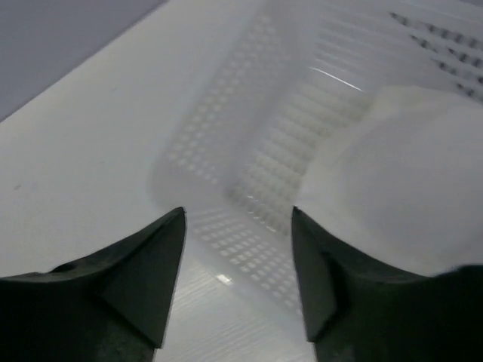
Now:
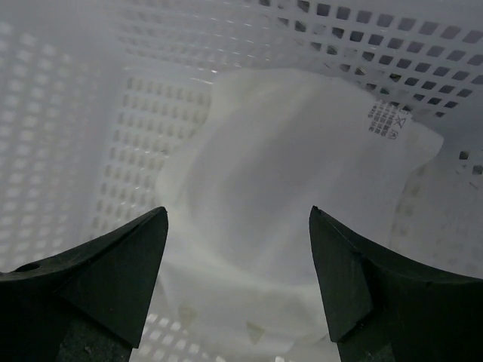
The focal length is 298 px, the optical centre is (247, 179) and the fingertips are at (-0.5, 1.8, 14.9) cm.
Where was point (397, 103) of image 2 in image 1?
out of view
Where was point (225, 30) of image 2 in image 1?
[400, 51]
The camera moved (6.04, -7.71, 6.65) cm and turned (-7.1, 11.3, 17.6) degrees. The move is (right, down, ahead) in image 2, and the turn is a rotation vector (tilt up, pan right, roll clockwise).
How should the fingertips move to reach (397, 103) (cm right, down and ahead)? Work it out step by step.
In image 1: out of view, so can't triangulate
Depth ≈ 22.0 cm
Right of the camera ≈ 11.2 cm
Down from the camera ≈ -5.7 cm
From the fingertips = (right, down, depth) − fingertips = (11.2, -5.7, 22.0) − (-0.5, 1.8, 14.9) = (11.7, -7.5, 7.1) cm
Between the fingers? no
